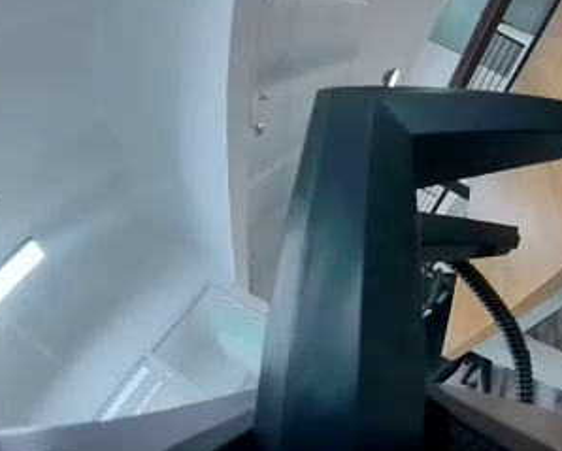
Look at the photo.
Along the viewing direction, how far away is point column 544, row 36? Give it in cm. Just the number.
58.8
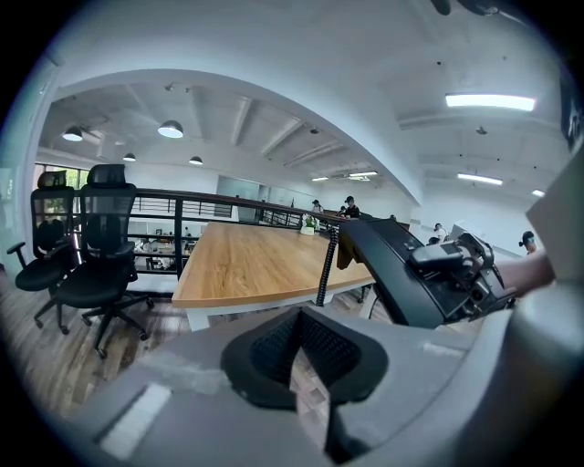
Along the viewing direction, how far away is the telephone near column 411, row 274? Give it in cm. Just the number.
14.8
